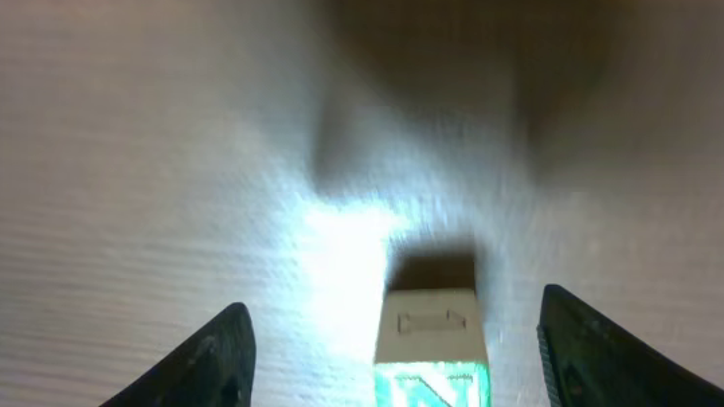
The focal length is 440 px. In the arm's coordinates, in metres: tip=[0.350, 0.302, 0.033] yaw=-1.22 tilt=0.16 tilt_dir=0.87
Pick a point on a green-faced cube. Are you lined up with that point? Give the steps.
Green-faced cube: at (431, 370)
Where the gripper would land: (394, 249)
Gap right in the image: about 0.011 m
Gap up in the image: about -0.018 m
Image right, in the arm's axes = (cos(yaw), sin(yaw)) = (cos(-1.22), sin(-1.22)) = (0.344, -0.939)
Image up, in the arm's axes = (-sin(yaw), cos(yaw)) = (0.939, 0.344)
Move = gap right * image right + gap up * image up = 0.011 * (0.344, -0.939) + (-0.018) * (0.939, 0.344) = (-0.013, -0.017) m
Target = tip + move = (0.350, 0.302) + (-0.013, -0.017) = (0.337, 0.285) m
Distance to move = sqrt((-0.013)^2 + (-0.017)^2) = 0.021 m
Lined up (within 0.02 m)? 0.021 >= 0.02, so no
